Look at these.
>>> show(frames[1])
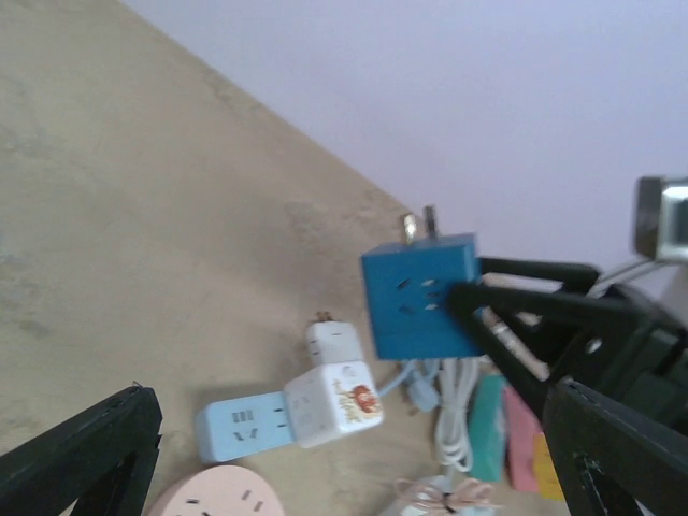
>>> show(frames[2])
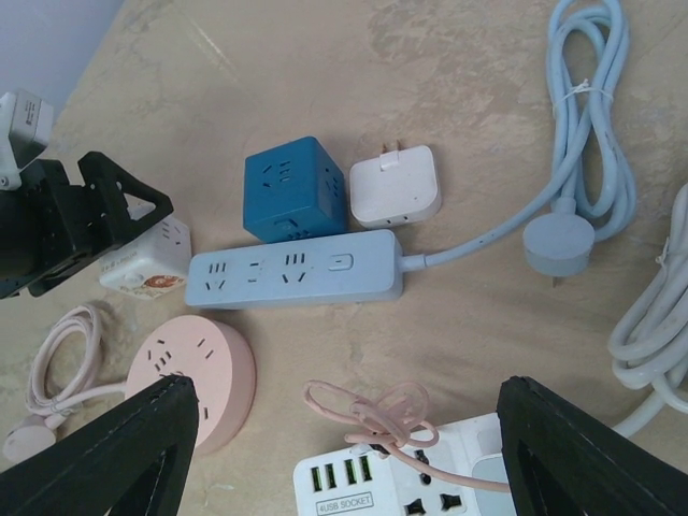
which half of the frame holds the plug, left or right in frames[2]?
Right
